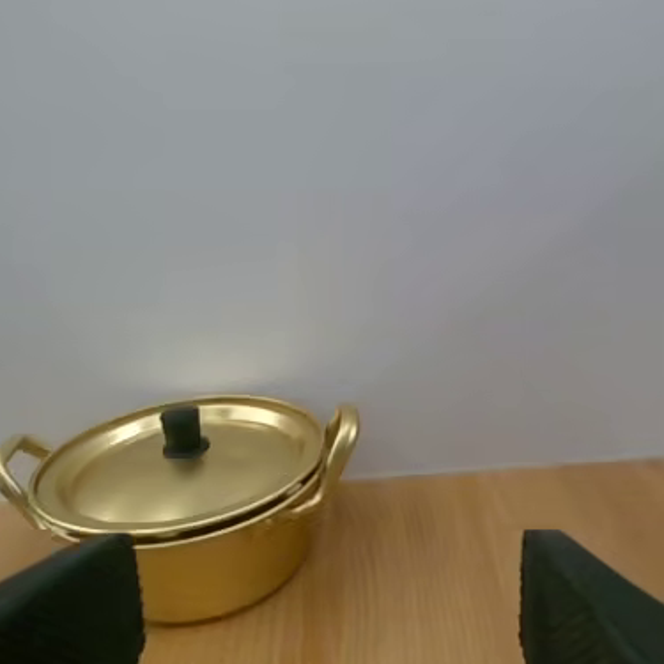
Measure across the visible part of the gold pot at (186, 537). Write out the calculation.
Real size ≈ 12.4 cm
Edge pixels: (167, 406), (205, 620)
Apparent size = √((205 - 167)² + (620 - 406)²) = 217 px
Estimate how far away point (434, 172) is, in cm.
43.7
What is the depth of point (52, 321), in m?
0.469
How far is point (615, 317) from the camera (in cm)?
48.1
